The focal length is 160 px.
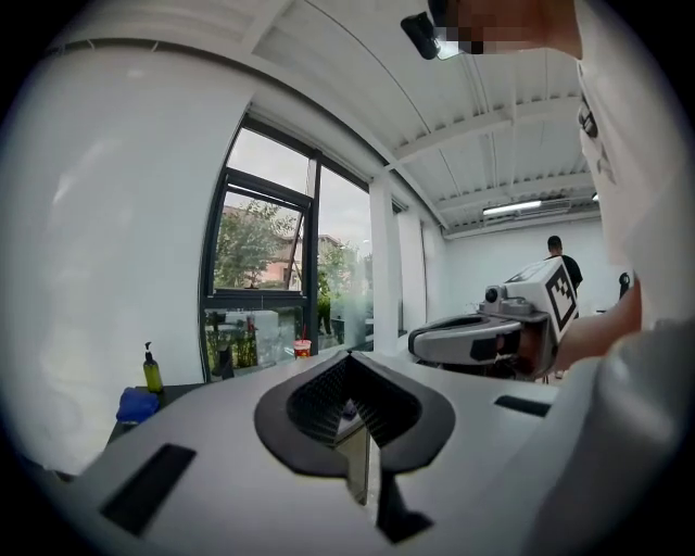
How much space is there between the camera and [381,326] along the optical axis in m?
1.733

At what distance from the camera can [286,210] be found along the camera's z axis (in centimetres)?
125.6

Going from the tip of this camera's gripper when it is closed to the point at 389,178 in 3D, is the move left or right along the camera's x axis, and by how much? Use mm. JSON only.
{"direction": "right", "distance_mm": 524}

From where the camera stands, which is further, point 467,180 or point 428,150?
point 467,180

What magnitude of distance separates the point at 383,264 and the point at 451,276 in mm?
2977

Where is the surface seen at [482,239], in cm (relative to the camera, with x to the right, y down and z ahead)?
(323.8, -84.7, 327.5)

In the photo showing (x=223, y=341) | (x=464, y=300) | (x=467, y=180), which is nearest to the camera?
(x=223, y=341)

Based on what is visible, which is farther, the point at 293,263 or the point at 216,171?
the point at 293,263

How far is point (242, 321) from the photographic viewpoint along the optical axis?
1.041 meters

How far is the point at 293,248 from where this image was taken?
1.292m

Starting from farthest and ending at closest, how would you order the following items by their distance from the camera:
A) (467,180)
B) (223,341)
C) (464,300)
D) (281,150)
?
(464,300) → (467,180) → (281,150) → (223,341)

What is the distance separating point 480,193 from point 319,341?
11.885 feet

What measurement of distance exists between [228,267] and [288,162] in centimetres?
111.5

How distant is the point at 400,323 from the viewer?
2.477m

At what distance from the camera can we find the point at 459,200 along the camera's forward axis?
2685 millimetres

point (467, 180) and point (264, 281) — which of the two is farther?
point (467, 180)

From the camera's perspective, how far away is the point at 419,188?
88.77 inches

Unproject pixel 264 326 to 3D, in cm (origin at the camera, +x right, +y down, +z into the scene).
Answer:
(-64.8, 40.1, 115.2)

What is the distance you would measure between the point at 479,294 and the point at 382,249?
317.1 centimetres

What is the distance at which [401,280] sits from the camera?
259.3 centimetres

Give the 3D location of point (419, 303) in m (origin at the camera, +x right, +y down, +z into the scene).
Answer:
(1.109, 0.456, 2.422)

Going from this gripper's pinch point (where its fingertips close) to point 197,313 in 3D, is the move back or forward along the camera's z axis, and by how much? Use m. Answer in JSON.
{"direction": "forward", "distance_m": 0.553}

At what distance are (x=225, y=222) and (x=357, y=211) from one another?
1.525m

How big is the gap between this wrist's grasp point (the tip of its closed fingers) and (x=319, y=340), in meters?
1.555

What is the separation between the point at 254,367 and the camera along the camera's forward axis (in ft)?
3.497

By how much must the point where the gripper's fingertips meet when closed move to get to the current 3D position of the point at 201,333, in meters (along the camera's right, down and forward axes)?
(-0.819, 0.276, 0.585)

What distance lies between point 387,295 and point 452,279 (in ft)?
9.785
